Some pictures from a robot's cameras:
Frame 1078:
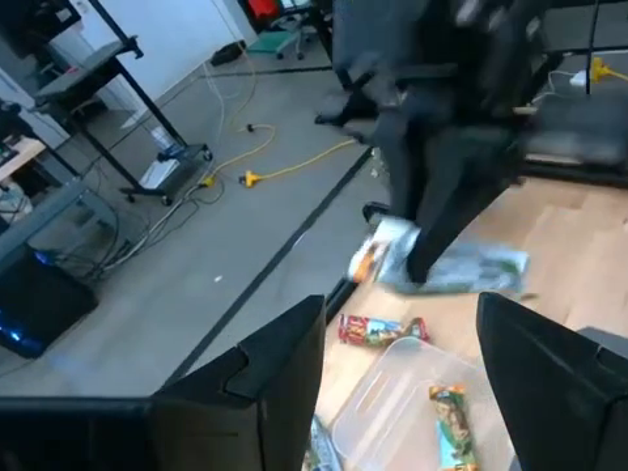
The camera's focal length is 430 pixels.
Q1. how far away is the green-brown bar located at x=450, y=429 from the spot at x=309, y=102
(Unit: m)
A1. 3.44

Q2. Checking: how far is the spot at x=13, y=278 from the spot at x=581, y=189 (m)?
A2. 2.85

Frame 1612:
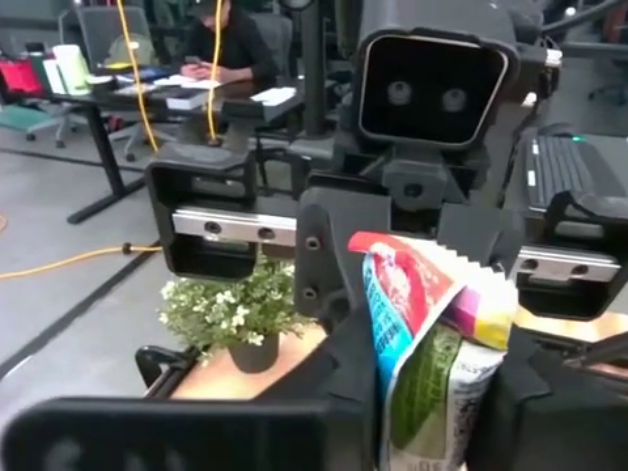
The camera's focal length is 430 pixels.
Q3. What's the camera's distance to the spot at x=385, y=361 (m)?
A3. 0.08

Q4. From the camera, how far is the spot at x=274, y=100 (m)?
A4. 2.09

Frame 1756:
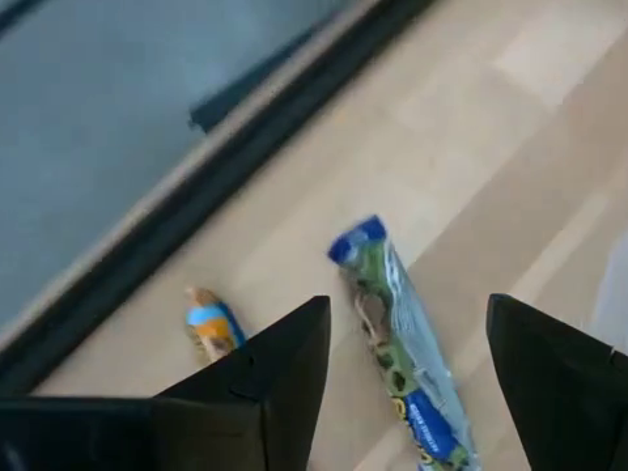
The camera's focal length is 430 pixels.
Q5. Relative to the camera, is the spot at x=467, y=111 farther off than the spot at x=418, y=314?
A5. Yes.

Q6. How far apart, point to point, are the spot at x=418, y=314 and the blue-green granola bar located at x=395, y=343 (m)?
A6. 0.02

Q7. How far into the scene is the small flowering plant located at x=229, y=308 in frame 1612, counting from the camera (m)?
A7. 0.51

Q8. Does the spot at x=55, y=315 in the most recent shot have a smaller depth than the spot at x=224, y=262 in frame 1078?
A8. Yes.

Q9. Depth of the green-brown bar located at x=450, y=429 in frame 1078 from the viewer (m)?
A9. 0.42

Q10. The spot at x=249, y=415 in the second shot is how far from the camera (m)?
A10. 0.03

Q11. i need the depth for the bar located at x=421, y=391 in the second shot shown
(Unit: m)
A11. 0.07

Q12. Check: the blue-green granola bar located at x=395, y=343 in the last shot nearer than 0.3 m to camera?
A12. Yes.

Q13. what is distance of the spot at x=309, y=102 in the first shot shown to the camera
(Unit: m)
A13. 3.59

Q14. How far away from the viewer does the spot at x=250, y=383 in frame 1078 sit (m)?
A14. 0.06

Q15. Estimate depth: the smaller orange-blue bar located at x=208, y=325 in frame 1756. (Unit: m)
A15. 0.21

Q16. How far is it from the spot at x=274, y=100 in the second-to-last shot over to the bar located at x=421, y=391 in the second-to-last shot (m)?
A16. 2.14

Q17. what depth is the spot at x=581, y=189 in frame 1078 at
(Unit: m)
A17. 0.58

